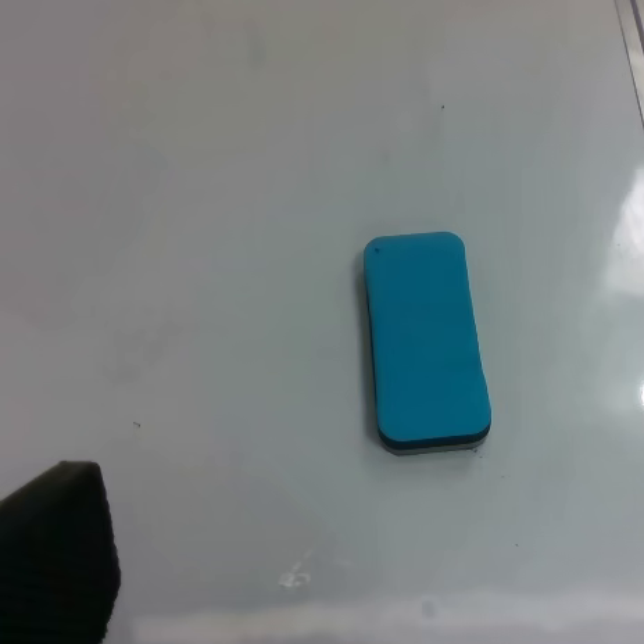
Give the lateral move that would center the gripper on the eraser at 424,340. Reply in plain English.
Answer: Measured sideways from the fingers, the position of the eraser at 424,340 is 1.2cm to the left.
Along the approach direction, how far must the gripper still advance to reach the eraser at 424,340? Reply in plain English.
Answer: Along the gripper's pointing direction, the eraser at 424,340 lies ahead of the fingertips by 29.6cm.
